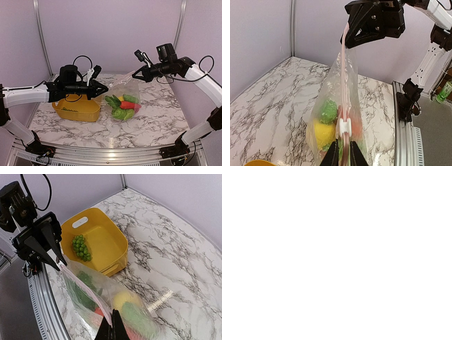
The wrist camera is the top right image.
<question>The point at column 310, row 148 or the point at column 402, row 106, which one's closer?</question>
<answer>point at column 310, row 148</answer>
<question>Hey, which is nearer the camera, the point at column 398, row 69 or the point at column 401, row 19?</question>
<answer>point at column 401, row 19</answer>
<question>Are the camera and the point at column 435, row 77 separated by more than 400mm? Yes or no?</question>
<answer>yes</answer>
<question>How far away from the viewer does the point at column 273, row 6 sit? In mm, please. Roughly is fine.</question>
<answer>455</answer>
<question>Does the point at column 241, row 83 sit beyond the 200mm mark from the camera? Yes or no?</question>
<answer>yes</answer>
